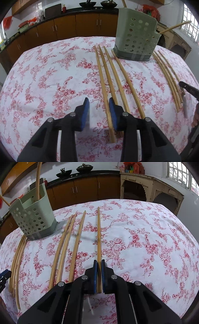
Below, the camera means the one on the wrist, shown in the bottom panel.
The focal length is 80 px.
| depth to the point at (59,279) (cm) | 11.2 |
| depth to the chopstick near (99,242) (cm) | 16.2 |
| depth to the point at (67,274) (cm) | 12.0 |
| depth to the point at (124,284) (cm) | 6.7 |
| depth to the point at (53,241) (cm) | 17.2 |
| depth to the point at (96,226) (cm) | 19.6 |
